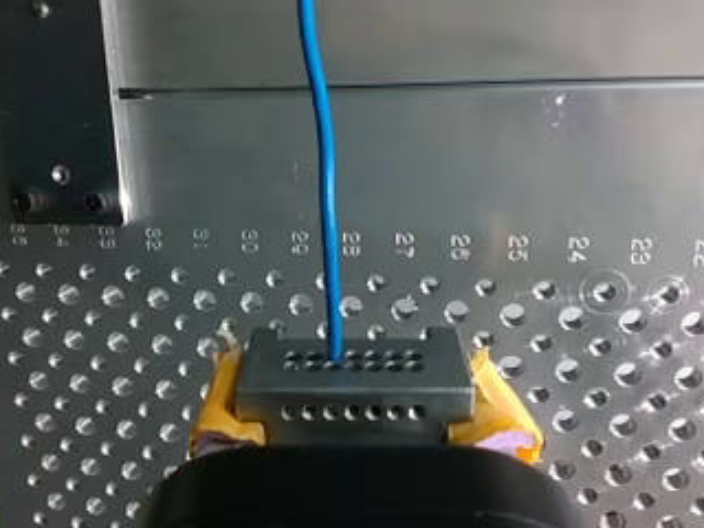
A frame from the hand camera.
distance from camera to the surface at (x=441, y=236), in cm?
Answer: about 24.0 centimeters
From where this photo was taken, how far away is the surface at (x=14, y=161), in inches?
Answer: about 10.3 inches
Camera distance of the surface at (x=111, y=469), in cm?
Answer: about 29.2 centimeters
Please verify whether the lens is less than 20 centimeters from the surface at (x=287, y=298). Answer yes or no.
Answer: no
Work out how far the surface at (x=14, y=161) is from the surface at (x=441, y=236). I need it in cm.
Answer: about 17.0 centimeters
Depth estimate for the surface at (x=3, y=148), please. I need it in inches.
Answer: about 10.4 inches
